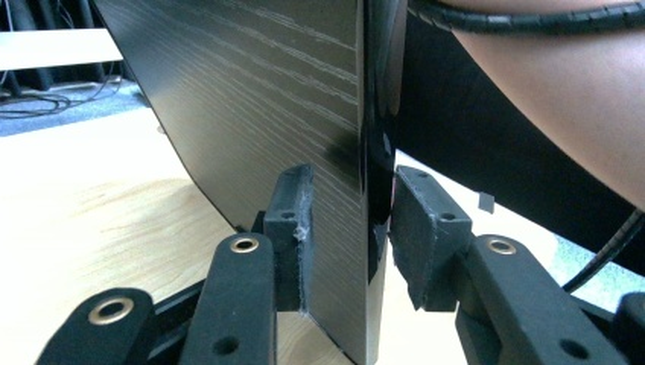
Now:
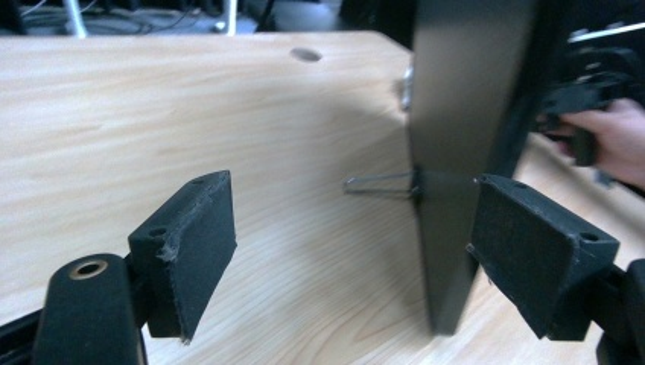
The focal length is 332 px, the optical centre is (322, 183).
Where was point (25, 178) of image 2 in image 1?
out of view
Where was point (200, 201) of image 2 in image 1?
on the gripper
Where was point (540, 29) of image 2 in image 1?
moved
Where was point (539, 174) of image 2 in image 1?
hidden
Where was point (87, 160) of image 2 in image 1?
out of view
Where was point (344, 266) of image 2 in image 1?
out of view
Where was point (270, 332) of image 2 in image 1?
out of view
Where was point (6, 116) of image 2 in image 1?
out of view
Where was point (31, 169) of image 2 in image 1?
out of view
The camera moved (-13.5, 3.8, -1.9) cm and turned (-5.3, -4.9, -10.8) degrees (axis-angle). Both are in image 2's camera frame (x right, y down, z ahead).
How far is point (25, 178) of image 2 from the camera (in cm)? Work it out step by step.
In image 1: out of view, so can't triangulate
Estimated depth ≈ 24.6 cm
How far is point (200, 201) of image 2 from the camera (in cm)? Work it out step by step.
In image 1: it moves with the camera, so can't triangulate
Estimated depth ≈ 8.0 cm
